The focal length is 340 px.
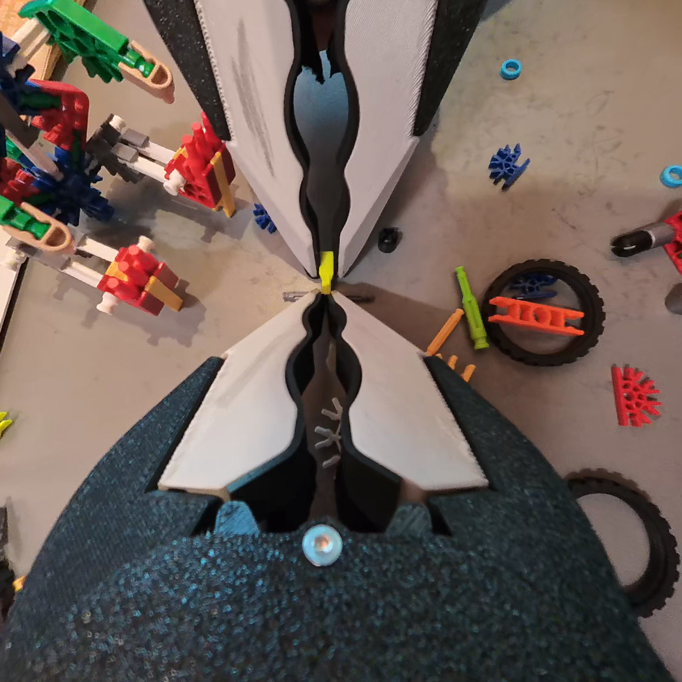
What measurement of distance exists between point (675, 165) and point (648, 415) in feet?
0.368

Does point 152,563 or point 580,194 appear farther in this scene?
point 580,194

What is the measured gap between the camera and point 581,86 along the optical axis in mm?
167

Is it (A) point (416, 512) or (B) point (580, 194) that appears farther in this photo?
(B) point (580, 194)

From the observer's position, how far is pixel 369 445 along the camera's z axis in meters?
0.072

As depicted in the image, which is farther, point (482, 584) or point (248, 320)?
point (248, 320)

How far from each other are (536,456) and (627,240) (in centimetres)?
12.7

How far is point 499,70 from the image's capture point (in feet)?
0.563

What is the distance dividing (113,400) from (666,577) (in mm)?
225

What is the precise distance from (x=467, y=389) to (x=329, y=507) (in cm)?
8.5

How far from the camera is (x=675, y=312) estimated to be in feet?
0.476

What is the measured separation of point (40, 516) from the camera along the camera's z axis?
0.144 metres

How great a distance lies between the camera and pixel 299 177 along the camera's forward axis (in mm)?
114

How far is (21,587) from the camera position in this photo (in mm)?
130

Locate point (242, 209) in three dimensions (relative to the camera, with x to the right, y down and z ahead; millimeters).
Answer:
(-50, -66, 166)

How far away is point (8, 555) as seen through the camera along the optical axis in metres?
0.142

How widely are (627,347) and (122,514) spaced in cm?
18.1

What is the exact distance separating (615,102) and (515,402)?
6.10 inches

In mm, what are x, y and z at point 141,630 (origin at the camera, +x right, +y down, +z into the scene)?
(-25, 37, 43)

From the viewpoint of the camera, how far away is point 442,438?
0.242ft

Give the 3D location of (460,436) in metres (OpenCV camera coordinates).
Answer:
(0.025, 0.020, 0.074)
